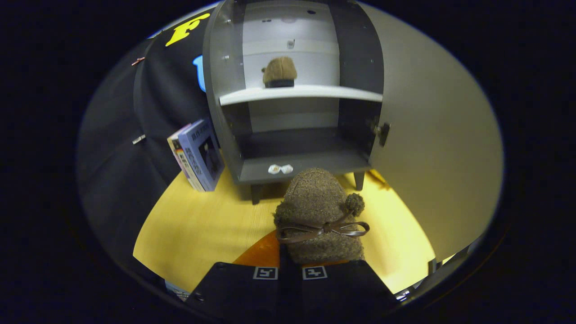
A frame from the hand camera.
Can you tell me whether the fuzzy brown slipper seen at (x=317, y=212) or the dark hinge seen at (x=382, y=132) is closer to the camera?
The fuzzy brown slipper
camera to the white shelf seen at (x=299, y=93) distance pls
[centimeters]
~23.2 centimetres
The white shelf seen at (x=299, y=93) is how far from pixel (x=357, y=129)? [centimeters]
~26.0 centimetres
